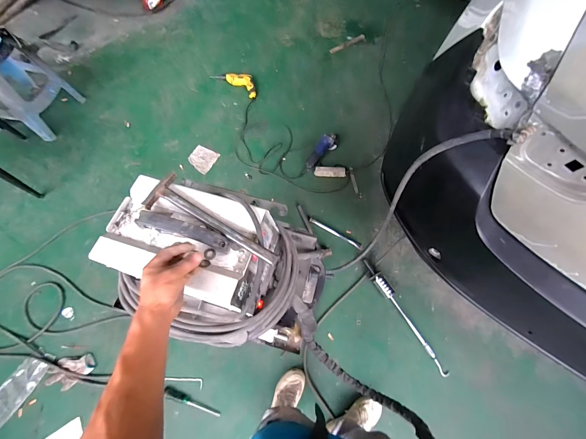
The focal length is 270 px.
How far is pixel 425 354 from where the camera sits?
3.966ft

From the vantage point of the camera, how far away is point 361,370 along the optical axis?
1.208 metres

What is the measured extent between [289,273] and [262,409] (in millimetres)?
843

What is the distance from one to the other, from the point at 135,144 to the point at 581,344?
2.051 meters

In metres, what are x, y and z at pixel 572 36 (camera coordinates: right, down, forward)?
(0.613, -0.403, 0.598)

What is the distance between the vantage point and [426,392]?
3.836 ft

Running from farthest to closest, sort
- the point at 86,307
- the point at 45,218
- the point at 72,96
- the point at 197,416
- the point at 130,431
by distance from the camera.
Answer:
1. the point at 72,96
2. the point at 45,218
3. the point at 86,307
4. the point at 197,416
5. the point at 130,431

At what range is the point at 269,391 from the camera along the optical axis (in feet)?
3.873

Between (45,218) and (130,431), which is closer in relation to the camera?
(130,431)

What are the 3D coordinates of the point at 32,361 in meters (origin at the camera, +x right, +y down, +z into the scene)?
(-1.113, 0.606, 1.164)

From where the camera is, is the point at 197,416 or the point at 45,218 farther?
the point at 45,218

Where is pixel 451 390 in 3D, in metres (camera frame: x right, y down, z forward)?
(0.682, 0.736, 1.176)

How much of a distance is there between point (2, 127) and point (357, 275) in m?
2.102

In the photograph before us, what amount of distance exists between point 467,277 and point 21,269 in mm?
1932

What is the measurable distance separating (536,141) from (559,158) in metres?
0.064

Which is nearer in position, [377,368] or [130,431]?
[130,431]

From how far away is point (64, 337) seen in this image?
120.4cm

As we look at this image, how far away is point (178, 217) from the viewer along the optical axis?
0.585 metres

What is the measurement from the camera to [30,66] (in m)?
1.647

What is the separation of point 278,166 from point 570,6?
4.081 ft

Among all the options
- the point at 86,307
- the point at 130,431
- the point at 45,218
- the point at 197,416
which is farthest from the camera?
the point at 45,218

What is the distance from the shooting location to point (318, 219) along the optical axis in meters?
1.496

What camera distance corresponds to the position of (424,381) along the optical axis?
118.5cm
